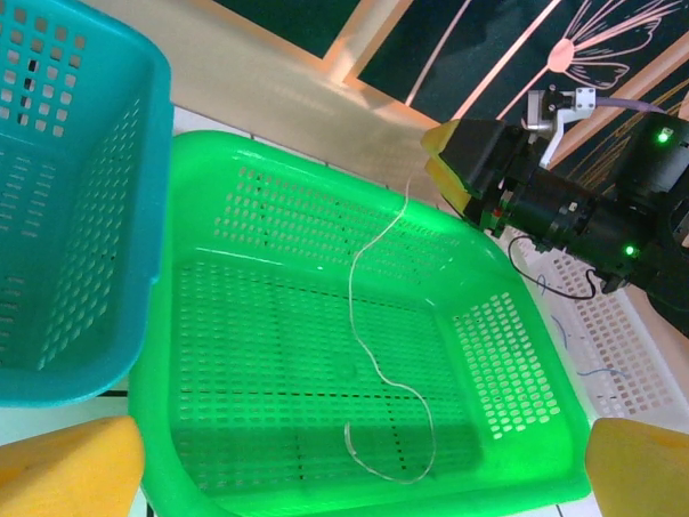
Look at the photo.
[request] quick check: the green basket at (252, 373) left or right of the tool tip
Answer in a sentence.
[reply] Aligning the TCP with the green basket at (252, 373) requires a shift to the left.
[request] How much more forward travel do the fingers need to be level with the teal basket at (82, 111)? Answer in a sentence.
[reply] Along the gripper's pointing direction, the teal basket at (82, 111) lies ahead of the fingertips by 27 cm.
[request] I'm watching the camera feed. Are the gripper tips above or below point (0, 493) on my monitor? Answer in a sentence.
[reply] The gripper tips appear above point (0, 493) in the image.
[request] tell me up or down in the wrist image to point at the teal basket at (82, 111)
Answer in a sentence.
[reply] Per the wrist feed, pointing the jaws at the teal basket at (82, 111) needs a move up.
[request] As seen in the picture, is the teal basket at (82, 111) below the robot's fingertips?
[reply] No.
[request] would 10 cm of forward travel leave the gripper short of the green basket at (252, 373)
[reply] yes
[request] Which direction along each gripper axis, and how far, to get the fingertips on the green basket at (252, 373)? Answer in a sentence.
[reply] In gripper coordinates, the offset from the fingertips to the green basket at (252, 373) is 8 cm to the left, 14 cm down and 20 cm forward.
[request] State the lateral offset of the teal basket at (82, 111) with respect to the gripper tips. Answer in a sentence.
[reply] The left-right offset of the teal basket at (82, 111) with respect to the end effector is 20 cm to the left.
